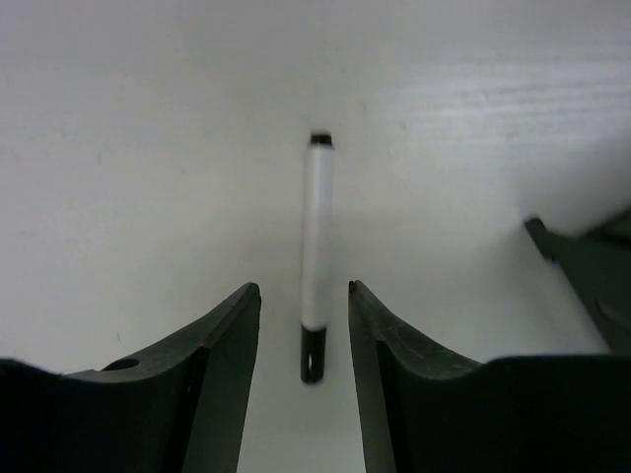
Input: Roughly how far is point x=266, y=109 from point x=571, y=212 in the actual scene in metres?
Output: 0.144
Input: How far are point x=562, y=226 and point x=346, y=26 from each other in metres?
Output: 0.130
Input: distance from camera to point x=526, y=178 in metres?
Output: 0.168
